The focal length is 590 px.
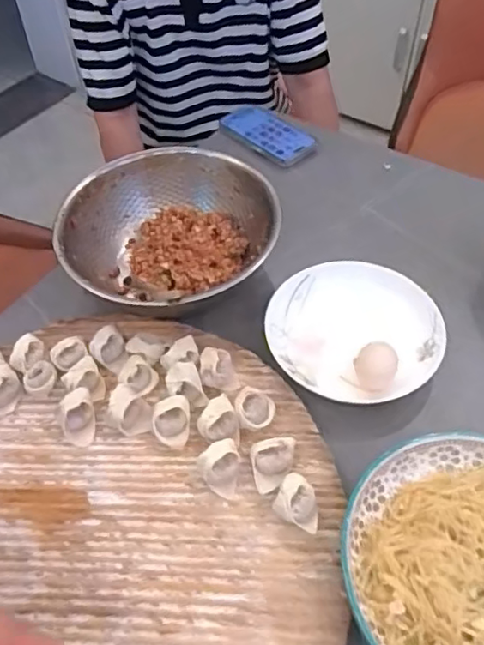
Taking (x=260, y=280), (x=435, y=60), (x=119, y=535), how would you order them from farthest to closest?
(x=435, y=60)
(x=260, y=280)
(x=119, y=535)

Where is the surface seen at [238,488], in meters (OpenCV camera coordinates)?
(-0.004, 0.144, 0.534)

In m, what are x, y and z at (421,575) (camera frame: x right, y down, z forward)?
(0.134, 0.190, 0.478)

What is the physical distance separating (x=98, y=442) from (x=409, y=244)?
42.9cm

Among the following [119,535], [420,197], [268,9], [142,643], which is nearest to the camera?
[142,643]

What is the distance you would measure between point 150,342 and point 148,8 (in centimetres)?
55.5

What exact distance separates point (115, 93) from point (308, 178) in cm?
35.8

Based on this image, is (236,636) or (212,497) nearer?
(236,636)

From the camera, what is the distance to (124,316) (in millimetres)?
635

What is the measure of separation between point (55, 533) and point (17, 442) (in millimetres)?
99

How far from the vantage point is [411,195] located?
2.538 ft

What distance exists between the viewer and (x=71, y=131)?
6.597 feet

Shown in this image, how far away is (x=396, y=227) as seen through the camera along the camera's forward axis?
746 millimetres

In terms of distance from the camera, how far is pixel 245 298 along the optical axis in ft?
2.16

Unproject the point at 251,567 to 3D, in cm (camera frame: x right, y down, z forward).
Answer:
(0.6, 19.4, 49.4)

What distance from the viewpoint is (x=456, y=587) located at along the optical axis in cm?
46.9

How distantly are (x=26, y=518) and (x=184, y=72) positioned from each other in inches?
28.75

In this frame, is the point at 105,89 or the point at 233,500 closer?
the point at 233,500

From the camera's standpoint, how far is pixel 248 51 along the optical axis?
93.5 cm

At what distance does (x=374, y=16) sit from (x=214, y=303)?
1444 millimetres

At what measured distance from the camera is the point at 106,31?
0.86 meters

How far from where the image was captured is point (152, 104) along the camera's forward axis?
38.59 inches

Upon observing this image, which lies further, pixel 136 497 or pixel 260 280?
pixel 260 280
